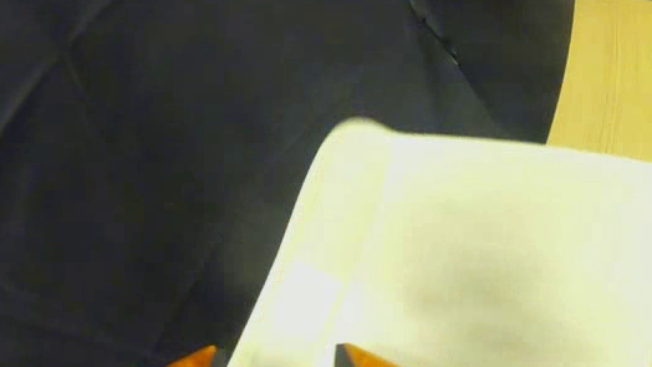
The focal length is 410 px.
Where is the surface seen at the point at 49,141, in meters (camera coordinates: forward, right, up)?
(0.375, -0.304, 0.056)

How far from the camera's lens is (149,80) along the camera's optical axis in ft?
1.469

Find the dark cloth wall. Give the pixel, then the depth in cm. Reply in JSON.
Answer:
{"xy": [66, 74], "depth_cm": 36.7}

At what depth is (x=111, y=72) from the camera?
1.338 feet

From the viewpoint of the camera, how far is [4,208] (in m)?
0.345

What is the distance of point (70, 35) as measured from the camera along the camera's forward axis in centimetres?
35.4

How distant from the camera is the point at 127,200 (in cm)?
47.3

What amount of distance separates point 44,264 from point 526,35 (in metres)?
0.881

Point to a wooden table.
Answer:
(624, 86)

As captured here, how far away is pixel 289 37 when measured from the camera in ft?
1.865

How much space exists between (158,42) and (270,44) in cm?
17.0

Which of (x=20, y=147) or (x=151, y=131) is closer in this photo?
(x=20, y=147)

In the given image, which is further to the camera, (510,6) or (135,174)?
(510,6)

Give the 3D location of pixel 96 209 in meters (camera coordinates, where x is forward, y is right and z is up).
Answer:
(0.444, -0.280, -0.037)

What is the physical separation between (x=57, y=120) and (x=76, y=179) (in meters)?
0.086

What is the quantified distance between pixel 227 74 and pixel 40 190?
296mm

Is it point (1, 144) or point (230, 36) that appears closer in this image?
point (1, 144)

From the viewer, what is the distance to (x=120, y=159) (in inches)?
17.78

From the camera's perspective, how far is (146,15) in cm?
41.3
